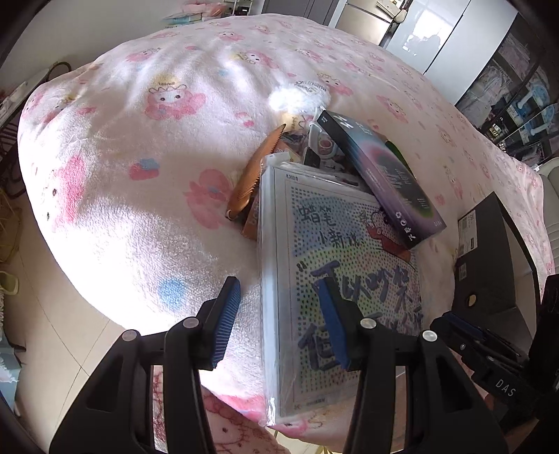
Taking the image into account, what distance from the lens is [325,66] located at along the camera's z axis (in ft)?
1.260

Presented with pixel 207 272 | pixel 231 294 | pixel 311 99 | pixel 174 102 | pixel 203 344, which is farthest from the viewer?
pixel 311 99

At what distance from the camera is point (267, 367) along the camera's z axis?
0.097m

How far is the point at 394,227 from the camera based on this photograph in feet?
0.580

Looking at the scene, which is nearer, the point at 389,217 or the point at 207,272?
the point at 207,272

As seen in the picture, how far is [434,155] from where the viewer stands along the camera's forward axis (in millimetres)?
356

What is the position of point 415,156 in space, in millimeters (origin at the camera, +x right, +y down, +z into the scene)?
(256, -134, 324)

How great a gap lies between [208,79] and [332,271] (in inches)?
11.67

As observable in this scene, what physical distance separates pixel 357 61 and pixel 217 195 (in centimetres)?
66.8

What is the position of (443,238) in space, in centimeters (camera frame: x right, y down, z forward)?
(25.7, 1.6, 26.3)

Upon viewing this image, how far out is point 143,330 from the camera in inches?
4.24

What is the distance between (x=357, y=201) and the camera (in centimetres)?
17.3

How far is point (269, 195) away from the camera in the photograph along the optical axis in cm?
14.1

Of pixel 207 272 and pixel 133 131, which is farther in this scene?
pixel 133 131

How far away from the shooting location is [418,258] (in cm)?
22.8

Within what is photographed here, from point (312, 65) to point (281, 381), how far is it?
1.692ft

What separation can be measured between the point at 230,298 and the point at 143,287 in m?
0.059
